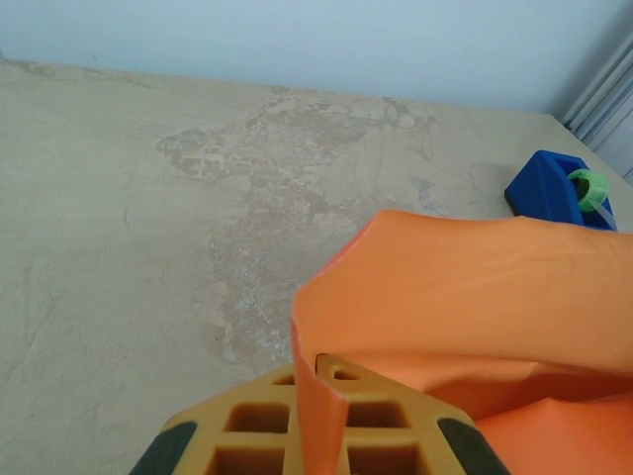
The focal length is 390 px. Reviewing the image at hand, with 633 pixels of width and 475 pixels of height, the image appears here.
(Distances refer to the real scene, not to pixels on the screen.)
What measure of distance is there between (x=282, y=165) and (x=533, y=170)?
278 millimetres

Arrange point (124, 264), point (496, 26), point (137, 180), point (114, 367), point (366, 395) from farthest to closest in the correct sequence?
point (496, 26), point (137, 180), point (124, 264), point (114, 367), point (366, 395)

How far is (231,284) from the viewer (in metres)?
0.291

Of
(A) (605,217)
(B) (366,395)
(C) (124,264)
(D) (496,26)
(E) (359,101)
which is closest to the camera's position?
(B) (366,395)

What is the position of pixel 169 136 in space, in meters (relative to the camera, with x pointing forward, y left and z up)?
(0.391, 0.146, 0.101)

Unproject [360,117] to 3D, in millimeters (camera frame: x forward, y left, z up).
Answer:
(512, -64, 156)

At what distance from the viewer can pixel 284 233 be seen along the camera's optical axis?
339 mm

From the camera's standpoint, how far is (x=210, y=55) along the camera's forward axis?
1.690ft

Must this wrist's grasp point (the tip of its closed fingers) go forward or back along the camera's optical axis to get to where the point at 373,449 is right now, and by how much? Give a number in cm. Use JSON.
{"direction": "back", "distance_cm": 3.5}

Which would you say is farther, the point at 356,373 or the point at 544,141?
the point at 544,141

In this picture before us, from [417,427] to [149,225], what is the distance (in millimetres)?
292

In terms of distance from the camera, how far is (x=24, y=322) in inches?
9.31

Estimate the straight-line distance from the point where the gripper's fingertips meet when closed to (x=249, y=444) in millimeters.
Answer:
37

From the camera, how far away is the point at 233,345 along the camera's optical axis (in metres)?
0.259

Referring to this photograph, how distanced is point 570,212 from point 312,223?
0.253m

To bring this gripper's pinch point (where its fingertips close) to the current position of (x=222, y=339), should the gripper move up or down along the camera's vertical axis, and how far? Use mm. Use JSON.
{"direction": "down", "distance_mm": 37}

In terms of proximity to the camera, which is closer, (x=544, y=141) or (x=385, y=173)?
(x=385, y=173)

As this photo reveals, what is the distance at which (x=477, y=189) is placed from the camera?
462mm

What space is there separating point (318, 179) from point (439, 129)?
243 mm

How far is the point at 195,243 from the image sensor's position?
0.309 meters

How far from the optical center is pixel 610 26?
2.148 ft

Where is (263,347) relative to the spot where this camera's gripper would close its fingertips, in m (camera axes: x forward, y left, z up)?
(0.170, 0.034, -0.043)

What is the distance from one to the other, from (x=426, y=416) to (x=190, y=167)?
1.134ft

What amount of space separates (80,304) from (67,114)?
226mm

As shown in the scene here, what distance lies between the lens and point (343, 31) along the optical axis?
0.539 m

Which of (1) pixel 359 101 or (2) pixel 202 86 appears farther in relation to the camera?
(1) pixel 359 101

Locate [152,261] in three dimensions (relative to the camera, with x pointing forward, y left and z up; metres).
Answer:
(0.288, 0.120, -0.020)
